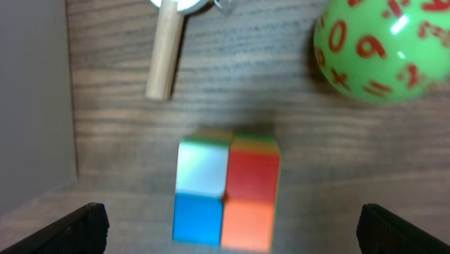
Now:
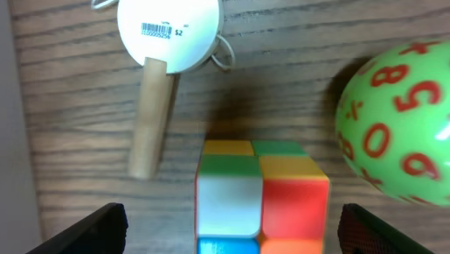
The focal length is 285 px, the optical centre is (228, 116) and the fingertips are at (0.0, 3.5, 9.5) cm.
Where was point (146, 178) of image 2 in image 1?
[160, 98]
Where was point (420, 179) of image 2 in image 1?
[372, 59]
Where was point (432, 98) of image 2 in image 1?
out of view
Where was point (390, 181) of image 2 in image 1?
[351, 71]
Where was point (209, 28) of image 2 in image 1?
out of view
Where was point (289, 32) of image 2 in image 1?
out of view
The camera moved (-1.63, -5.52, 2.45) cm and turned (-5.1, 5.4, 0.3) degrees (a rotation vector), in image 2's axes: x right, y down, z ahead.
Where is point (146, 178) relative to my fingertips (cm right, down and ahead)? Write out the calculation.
Match in image 1: (160, 98)
Lens distortion: small
Corrected for the turn = (160, 98) rotated by (5.1, -5.4, -0.3) degrees = (130, 72)
Shift in y = 72 - 178 = -106 px
Pixels from centre = 72 - 116 = -44 px
Depth = (focal length * move down - pixels from centre * move ahead) / shift = (285 * (-5.52) - (-44) * 2.45) / (-106) = (-1573.2 - (-107.8)) / (-106) = -1465.4 / (-106) = 13.8 cm
Right of the camera = (x - centre x) * depth / focal length = (146 - 228) * 13.8 / 285 = -4.0 cm
Down from the camera = (y - centre y) * depth / focal length = (178 - 116) * 13.8 / 285 = 3.0 cm
From the fingertips = (right, down, depth) - fingertips = (-4.0, 3.0, 13.8) - (0.0, 3.5, 9.5) = (-4.0, -0.5, 4.3) cm
Between the fingers? no
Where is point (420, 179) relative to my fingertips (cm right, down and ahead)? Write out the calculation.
Match in image 1: (372, 59)
Lens distortion: small
Corrected for the turn = (372, 59) rotated by (5.1, -5.4, -0.3) degrees = (342, 34)
Shift in y = 34 - 179 = -145 px
Pixels from centre = 34 - 116 = -82 px
Depth = (focal length * move down - pixels from centre * move ahead) / shift = (285 * (-5.52) - (-82) * 2.45) / (-145) = (-1573.2 - (-200.9)) / (-145) = -1372.3 / (-145) = 9.5 cm
Right of the camera = (x - centre x) * depth / focal length = (420 - 228) * 9.5 / 285 = 6.4 cm
Down from the camera = (y - centre y) * depth / focal length = (179 - 116) * 9.5 / 285 = 2.1 cm
From the fingertips = (right, down, depth) - fingertips = (6.4, 2.1, 9.5) - (0.0, 3.5, 9.5) = (6.4, -1.4, 0.0) cm
Between the fingers? no
